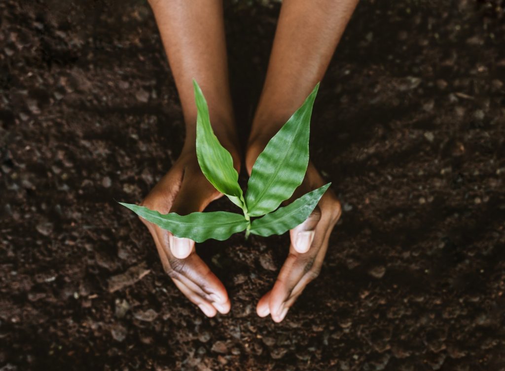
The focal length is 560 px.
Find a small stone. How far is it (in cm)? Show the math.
Pixel: (127, 277)
Edge pixels: (108, 287), (146, 267)
Span in pixels = sqrt((146 - 108)^2 + (287 - 267)^2) = 43 px
Actual span ≈ 4.9 cm
Depth = focal length * actual span / span in pixels = 560 * 4.9 / 43 = 63.8 cm
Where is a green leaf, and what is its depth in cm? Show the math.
Pixel: (280, 162)
Edge pixels: (254, 215), (318, 83)
Span in pixels = sqrt((318 - 254)^2 + (215 - 83)^2) = 147 px
Actual span ≈ 12.3 cm
Depth = focal length * actual span / span in pixels = 560 * 12.3 / 147 = 46.9 cm
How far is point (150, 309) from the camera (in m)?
0.64
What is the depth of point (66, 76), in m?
0.68
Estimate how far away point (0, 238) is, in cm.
65.7
